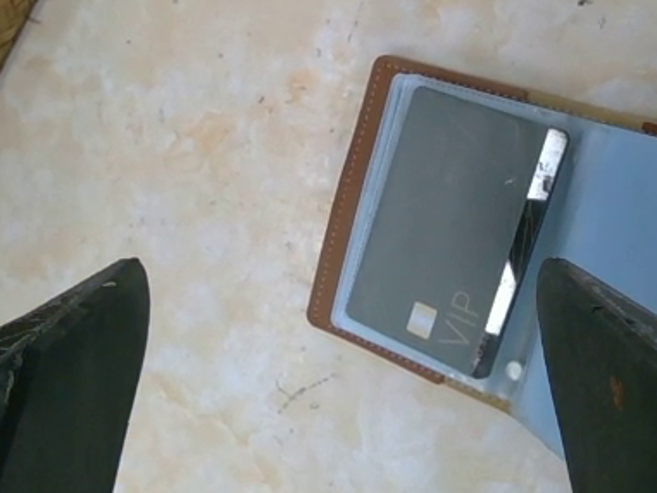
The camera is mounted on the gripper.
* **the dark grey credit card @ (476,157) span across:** 53 millimeters
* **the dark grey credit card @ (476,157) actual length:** 84 millimeters
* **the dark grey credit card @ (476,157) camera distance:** 241 millimeters
